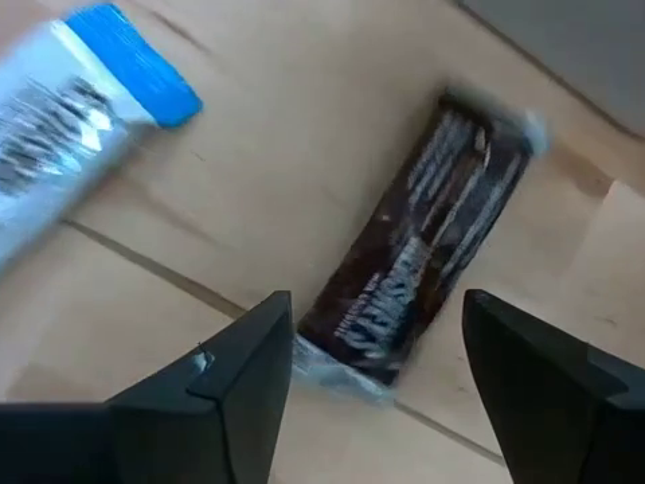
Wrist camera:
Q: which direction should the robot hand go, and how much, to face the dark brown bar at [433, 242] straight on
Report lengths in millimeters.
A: Right: 11 mm, then up: 16 mm.
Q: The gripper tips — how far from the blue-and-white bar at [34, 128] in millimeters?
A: 93 mm.
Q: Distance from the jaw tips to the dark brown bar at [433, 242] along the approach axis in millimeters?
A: 7 mm.
